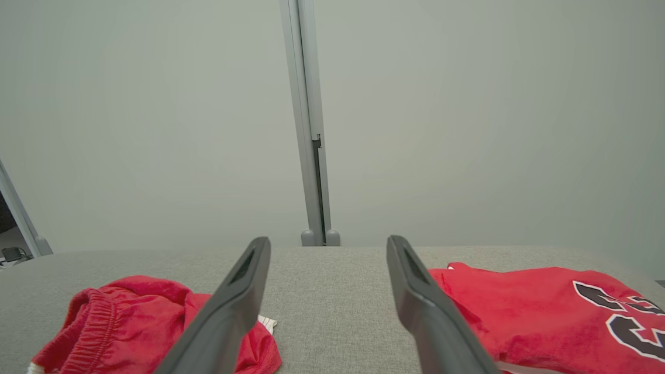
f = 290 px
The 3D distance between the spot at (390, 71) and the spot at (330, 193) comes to 0.325m.
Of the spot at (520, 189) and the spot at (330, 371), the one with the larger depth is the spot at (520, 189).
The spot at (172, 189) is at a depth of 0.835m.
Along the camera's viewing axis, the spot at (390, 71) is 0.679m out.
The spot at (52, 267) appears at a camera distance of 0.467m.
